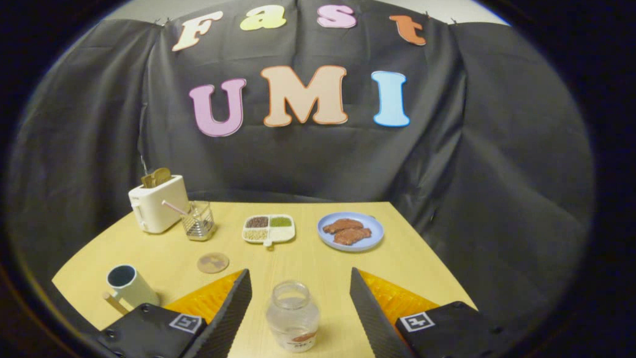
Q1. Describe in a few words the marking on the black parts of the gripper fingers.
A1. White square printed markers

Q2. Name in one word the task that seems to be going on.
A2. Grasping

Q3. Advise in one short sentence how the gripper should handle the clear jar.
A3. Grip it gently around its sides and keep it upright.

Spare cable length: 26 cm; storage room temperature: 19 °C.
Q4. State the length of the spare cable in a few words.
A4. 26 cm

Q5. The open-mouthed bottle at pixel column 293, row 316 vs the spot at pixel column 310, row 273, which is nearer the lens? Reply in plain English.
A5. Looking at the open-mouthed bottle at pixel column 293, row 316 and the spot at pixel column 310, row 273, the camera sits closer to the open-mouthed bottle.

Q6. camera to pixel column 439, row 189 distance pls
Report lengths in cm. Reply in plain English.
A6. The distance from the camera to pixel column 439, row 189 is 82 cm.

